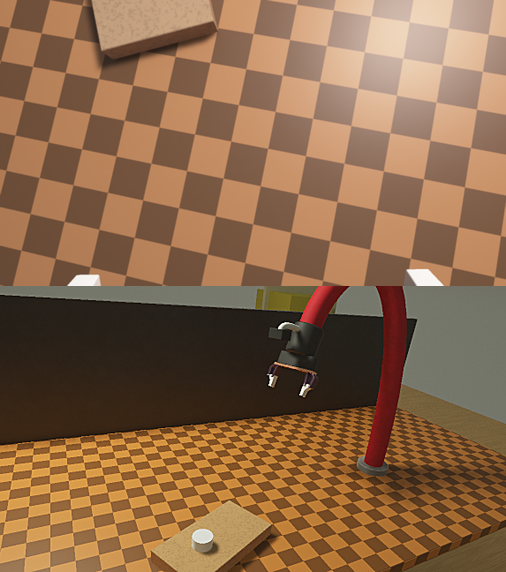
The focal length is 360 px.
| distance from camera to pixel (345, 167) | 14 in |
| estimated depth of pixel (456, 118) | 14 in |
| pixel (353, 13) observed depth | 15 in |
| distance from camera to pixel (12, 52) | 16 in |
